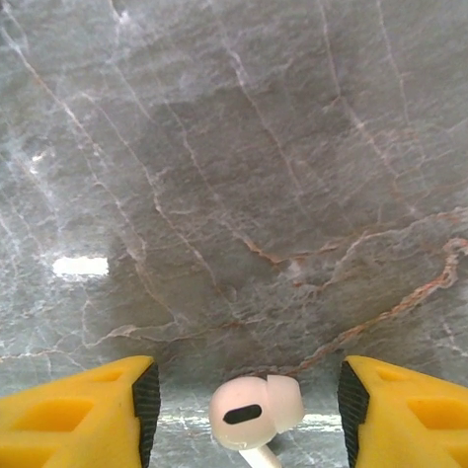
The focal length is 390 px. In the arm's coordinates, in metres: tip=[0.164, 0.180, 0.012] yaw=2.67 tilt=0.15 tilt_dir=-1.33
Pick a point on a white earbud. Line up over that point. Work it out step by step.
White earbud: at (259, 404)
Where the gripper would land: (249, 373)
Offset right in the picture ≈ 0.004 m
Offset up in the picture ≈ 0.000 m
Picture right, in the arm's axes = (cos(yaw), sin(yaw)) = (cos(2.67), sin(2.67)) = (-0.891, 0.454)
Picture up, in the arm's axes = (-sin(yaw), cos(yaw)) = (-0.454, -0.891)
Move = offset right × picture right + offset up × picture up = 0.004 × (-0.891, 0.454) + 0.000 × (-0.454, -0.891) = (-0.004, 0.002) m
New position = tip + move = (0.164, 0.180) + (-0.004, 0.002) = (0.160, 0.182) m
Distance to move = √((-0.004)² + 0.002²) = 0.004 m
Lined up before moving (within 0.02 m)? 0.004 < 0.02, so yes
